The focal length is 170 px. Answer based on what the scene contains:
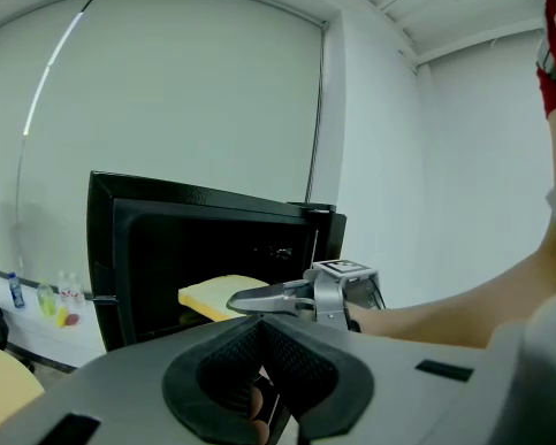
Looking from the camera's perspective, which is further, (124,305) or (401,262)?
(401,262)

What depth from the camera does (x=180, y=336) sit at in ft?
0.231

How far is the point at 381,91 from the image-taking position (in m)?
0.923

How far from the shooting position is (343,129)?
837 millimetres

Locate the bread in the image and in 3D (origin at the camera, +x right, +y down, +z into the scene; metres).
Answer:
[214, 292], at (-0.096, 0.109, 0.245)

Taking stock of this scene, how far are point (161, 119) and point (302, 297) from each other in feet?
3.090

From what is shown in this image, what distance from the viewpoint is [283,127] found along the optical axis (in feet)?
3.059

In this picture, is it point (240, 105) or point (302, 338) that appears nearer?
point (302, 338)

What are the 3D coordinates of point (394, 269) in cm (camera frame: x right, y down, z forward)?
(76.7, 29.9, 102.6)

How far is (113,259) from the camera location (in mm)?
108

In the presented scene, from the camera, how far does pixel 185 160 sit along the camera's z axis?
2.435ft

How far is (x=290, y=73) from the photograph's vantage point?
0.903 meters

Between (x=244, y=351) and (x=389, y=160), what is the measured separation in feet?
4.028

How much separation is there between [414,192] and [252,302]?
4.374ft

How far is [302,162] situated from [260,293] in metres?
0.939

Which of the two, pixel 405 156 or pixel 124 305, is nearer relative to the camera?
pixel 124 305

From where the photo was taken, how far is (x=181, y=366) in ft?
0.158

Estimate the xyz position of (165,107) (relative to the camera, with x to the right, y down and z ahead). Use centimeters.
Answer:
(-52.7, -56.8, 65.3)
